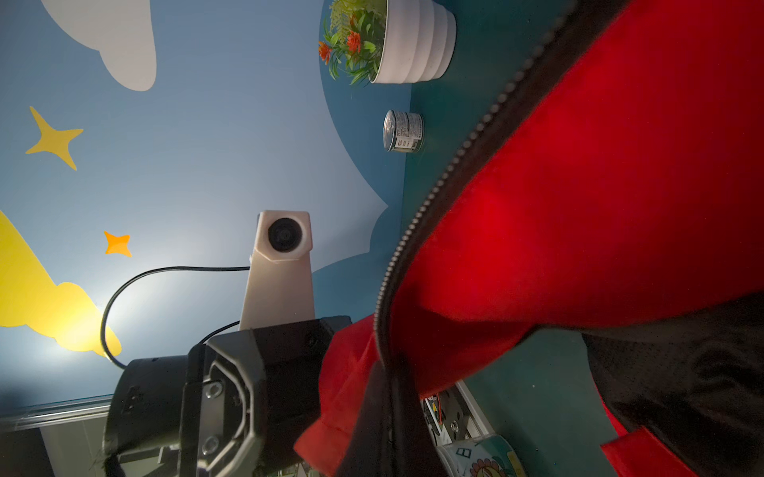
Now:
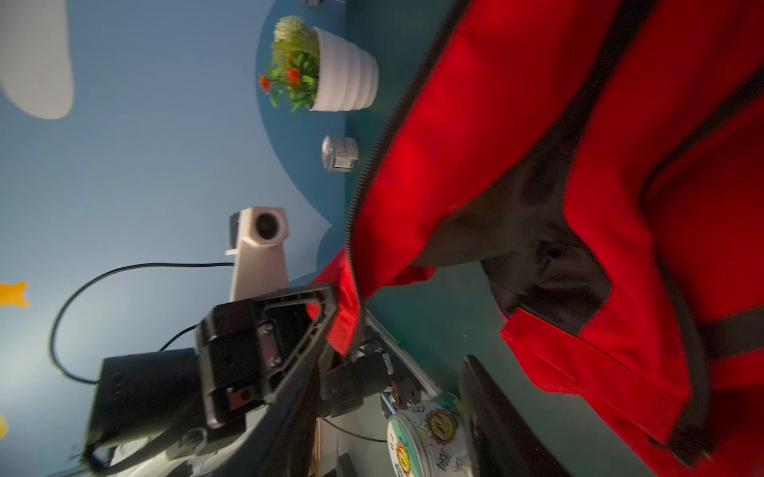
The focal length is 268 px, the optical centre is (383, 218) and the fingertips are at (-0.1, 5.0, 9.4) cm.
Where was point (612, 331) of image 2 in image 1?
out of view
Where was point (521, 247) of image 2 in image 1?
[670, 342]
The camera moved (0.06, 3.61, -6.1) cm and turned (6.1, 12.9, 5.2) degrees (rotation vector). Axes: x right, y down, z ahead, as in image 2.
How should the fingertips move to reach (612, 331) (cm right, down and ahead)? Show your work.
Match in image 1: out of view, so can't triangulate
Depth ≈ 16.6 cm
Right of the camera ≈ 14.1 cm
Down from the camera ≈ 6.6 cm
Offset = (right, down, depth) - fingertips = (14.1, 6.6, 16.6) - (-0.1, 5.0, 9.4) = (14.2, 1.6, 7.2) cm
Between the fingers? no
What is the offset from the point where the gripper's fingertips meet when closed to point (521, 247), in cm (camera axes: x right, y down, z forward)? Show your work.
Match in image 1: (670, 342)
Lens distortion: small
Without the rotation = (670, 342) rotated by (-6.1, -12.9, -5.2) degrees = (582, 330)
Disparity in y = 330 - 247 = 83 px
Pixels from centre = 330 - 218 = 112 px
Depth = (focal length × move down - pixels from centre × move ahead) / disparity = (268 × 3.61 - 112 × (-6.1)) / 83 = (967.48 - (-683.2)) / 83 = 1650.68 / 83 = 19.9 cm
Right of the camera ≈ 10.2 cm
Down from the camera ≈ 2.0 cm
Offset = (right, down, depth) - fingertips = (10.2, 2.0, 19.9) - (-0.1, 5.0, 9.4) = (10.3, -3.0, 10.5) cm
Between the fingers? no
